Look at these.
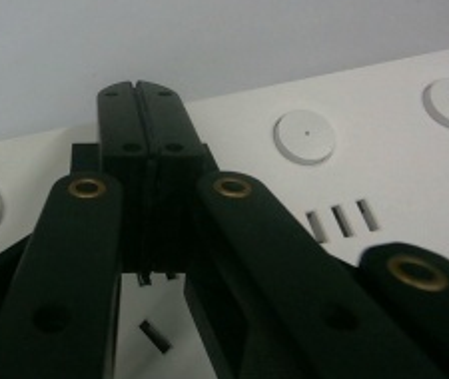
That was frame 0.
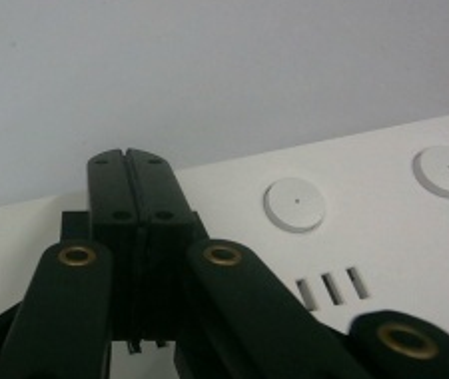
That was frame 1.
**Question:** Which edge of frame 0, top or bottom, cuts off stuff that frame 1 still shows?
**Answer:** top

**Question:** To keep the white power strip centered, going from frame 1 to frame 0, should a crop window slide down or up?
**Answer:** up

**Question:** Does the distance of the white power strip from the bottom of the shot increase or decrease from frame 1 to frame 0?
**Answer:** increase

